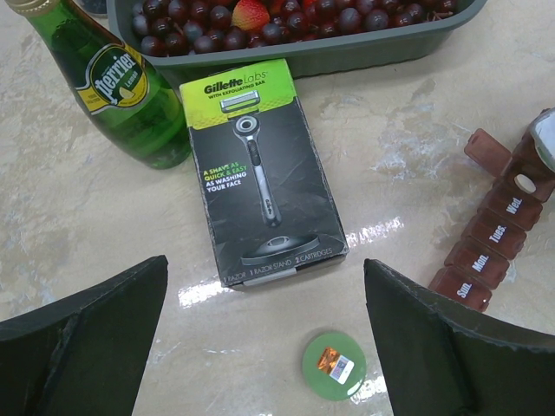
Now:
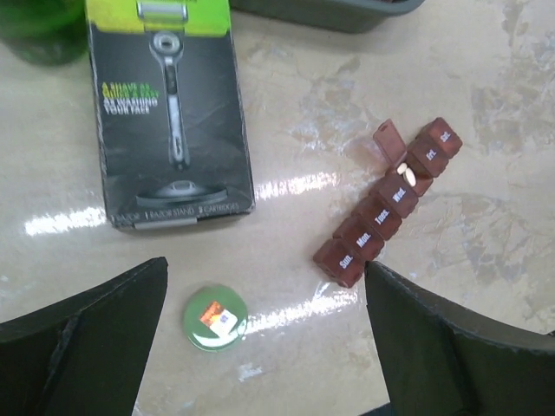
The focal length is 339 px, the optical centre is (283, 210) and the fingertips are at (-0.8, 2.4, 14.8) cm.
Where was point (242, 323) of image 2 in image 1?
[361, 368]
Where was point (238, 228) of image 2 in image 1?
[341, 271]
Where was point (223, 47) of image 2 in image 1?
[292, 112]
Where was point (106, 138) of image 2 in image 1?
[211, 213]
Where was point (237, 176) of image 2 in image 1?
[325, 222]
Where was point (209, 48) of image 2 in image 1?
[281, 117]
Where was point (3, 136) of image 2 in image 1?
[146, 228]
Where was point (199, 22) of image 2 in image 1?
[269, 99]
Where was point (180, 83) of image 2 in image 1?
[262, 153]
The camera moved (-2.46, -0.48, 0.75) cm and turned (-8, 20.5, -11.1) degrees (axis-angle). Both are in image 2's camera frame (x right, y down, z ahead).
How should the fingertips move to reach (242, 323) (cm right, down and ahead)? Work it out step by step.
Match in image 1: (361, 368)
Lens distortion: small
With the camera's turn undone = (361, 368) rotated by (8, -20.5, 11.1) degrees = (212, 313)
Shift in x = 212 − 242 = -30 px
Pixels from centre = 212 − 283 = -71 px
Depth = (focal length × move right − pixels from centre × move ahead) ÷ shift = (339 × (-2.46) − (-71) × 0.75) ÷ (-30) = (-833.94 − (-53.25)) ÷ (-30) = -780.69 ÷ (-30) = 26.0 cm
Right of the camera = (x − centre x) × depth ÷ focal length = (242 − 283) × 26.0 ÷ 339 = -3.1 cm
Down from the camera = (y − centre y) × depth ÷ focal length = (323 − 210) × 26.0 ÷ 339 = 8.7 cm
Offset = (right, down, depth) − fingertips = (-3.1, 8.7, 26.0) − (-0.8, 2.4, 14.8) = (-2.3, 6.3, 11.2) cm
Between the fingers? no
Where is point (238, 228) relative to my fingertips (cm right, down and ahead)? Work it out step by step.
Match in image 1: (341, 271)
Lens distortion: small
With the camera's turn undone = (341, 271) rotated by (8, -20.5, 11.1) degrees = (211, 221)
Shift in x = 211 − 238 = -27 px
Pixels from centre = 211 − 283 = -72 px
Depth = (focal length × move right − pixels from centre × move ahead) ÷ shift = (339 × (-2.46) − (-72) × 0.75) ÷ (-27) = (-833.94 − (-54)) ÷ (-27) = -779.94 ÷ (-27) = 28.9 cm
Right of the camera = (x − centre x) × depth ÷ focal length = (238 − 283) × 28.9 ÷ 339 = -3.8 cm
Down from the camera = (y − centre y) × depth ÷ focal length = (228 − 210) × 28.9 ÷ 339 = 1.5 cm
Offset = (right, down, depth) − fingertips = (-3.8, 1.5, 28.9) − (-0.8, 2.4, 14.8) = (-3.0, -0.9, 14.1) cm
Between the fingers? no
